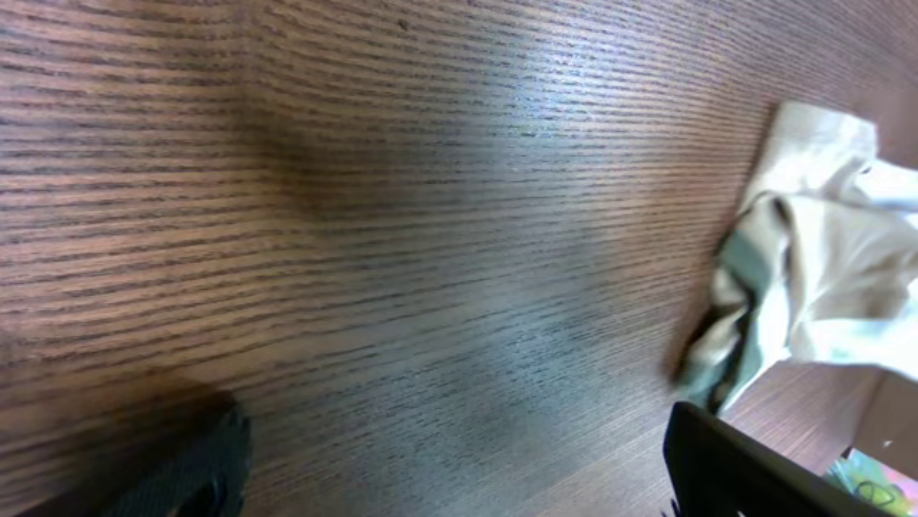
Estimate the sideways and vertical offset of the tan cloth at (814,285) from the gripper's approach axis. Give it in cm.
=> Move the gripper 14.6cm to the right and 2.1cm down.
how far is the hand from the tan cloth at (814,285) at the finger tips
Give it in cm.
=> About 17.6cm straight-line.
